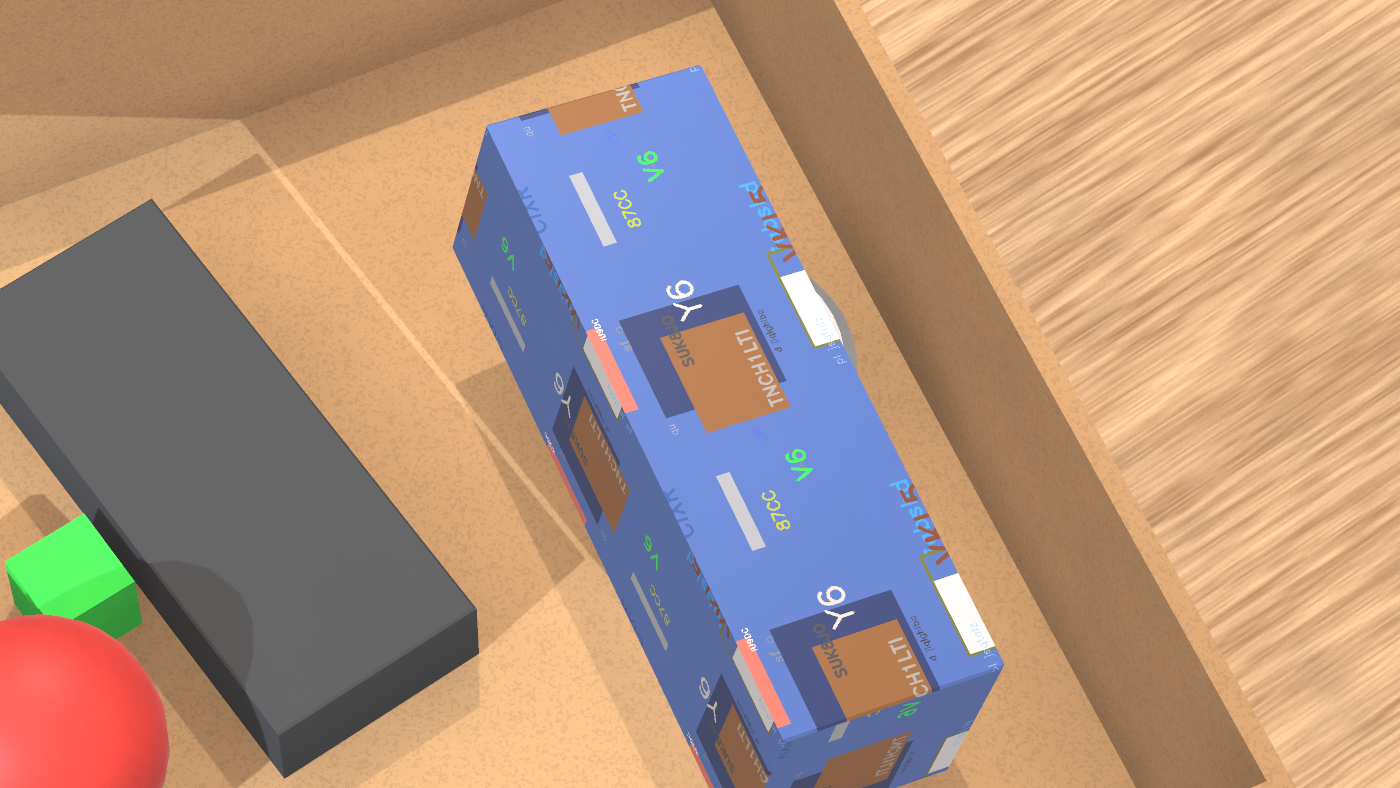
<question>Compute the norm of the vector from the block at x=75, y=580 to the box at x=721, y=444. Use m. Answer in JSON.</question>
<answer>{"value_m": 0.21}</answer>
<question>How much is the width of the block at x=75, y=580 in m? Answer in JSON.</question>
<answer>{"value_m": 0.03}</answer>
